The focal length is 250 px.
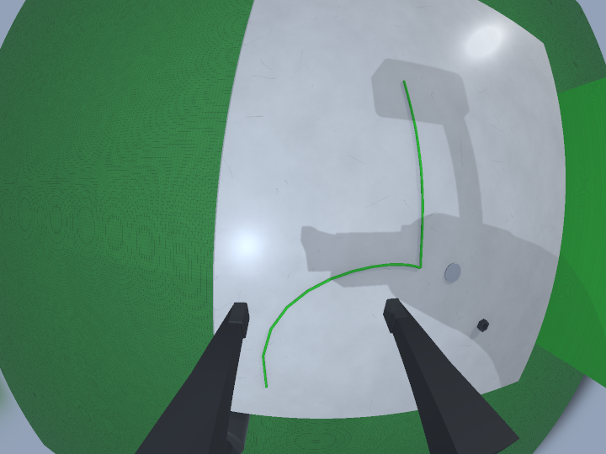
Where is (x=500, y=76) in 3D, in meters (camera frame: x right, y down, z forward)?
(0.298, -0.227, 0.246)

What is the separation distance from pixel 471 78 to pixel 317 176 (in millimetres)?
265

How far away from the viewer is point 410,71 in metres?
0.243

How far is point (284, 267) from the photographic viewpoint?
25.9cm

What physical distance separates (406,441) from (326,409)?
2029 millimetres

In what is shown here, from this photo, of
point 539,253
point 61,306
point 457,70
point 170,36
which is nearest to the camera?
point 457,70

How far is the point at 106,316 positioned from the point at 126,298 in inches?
10.57

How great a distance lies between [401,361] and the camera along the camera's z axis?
27.7 centimetres

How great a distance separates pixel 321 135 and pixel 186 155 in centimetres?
110.4

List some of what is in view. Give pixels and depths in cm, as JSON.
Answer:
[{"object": "coin", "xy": [453, 272], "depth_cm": 26.6}, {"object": "nut", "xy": [482, 325], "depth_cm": 26.9}]

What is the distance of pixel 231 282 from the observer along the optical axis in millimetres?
259

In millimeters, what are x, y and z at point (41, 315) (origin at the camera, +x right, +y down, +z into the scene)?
(-2198, 747, 1175)

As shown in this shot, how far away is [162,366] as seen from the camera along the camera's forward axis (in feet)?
4.055

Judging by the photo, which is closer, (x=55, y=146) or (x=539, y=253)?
(x=539, y=253)

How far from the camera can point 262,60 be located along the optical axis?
23.7 cm

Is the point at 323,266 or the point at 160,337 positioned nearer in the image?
the point at 323,266

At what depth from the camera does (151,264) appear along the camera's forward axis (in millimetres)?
1176

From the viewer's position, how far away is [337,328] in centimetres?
26.8
